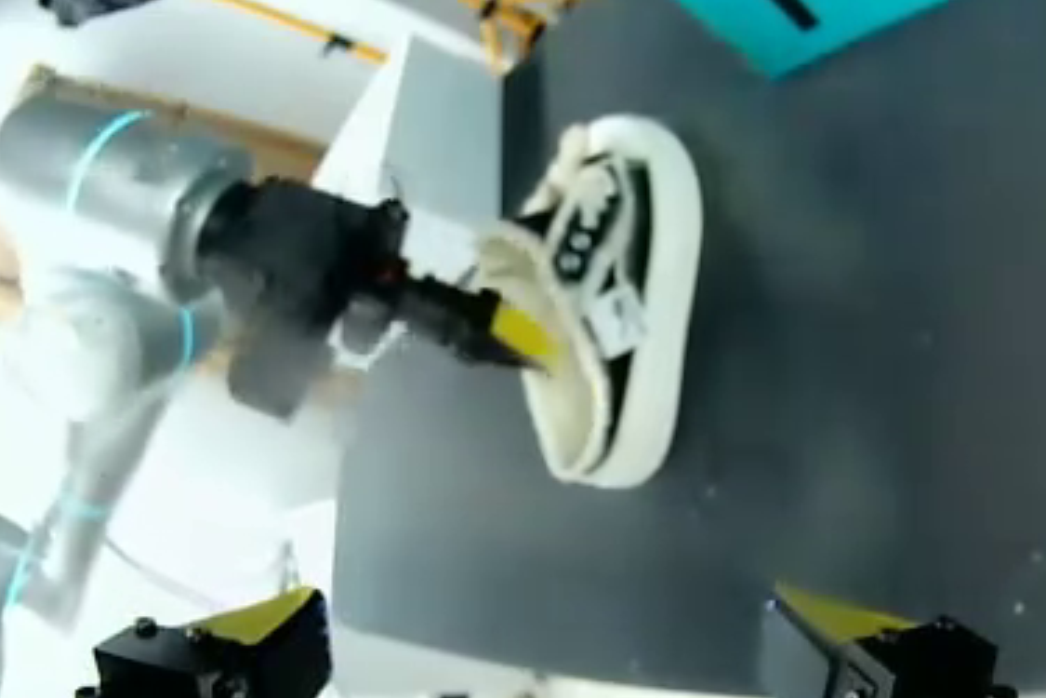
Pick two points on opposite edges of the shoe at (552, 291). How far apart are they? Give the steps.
True size ≈ 13.5 cm
Opposite edges: (477, 281), (690, 312)
Size in pixels = √((690 - 477)² + (312 - 281)²) = 215 px
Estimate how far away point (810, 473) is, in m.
0.268
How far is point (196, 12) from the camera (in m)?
1.600
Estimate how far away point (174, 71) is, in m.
1.521
